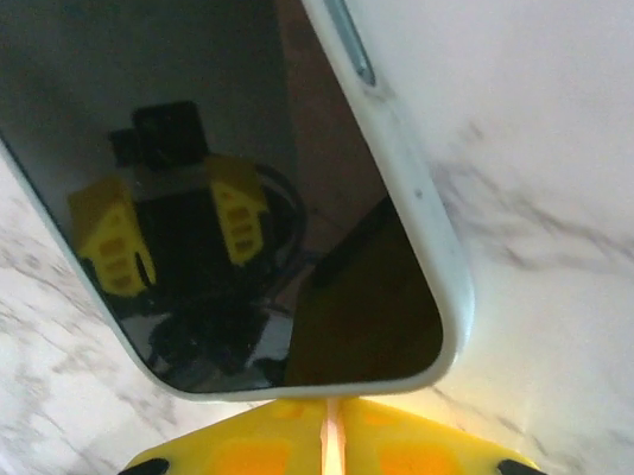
Operator: Out of the white marble table at column 570, row 182 and point column 195, row 259, which is closer in?
Robot: The white marble table at column 570, row 182
Operator: Judging from the image, how far is the white marble table at column 570, row 182 from point column 240, row 323, in centimeters?
Robot: 5.5 cm
Operator: Estimate how far point column 87, row 172 lies from point column 426, row 298 in the physical scene. Use centimeters.
Robot: 6.2 cm
Operator: hey which is further back, point column 87, row 172 or point column 426, row 298
Robot: Point column 87, row 172
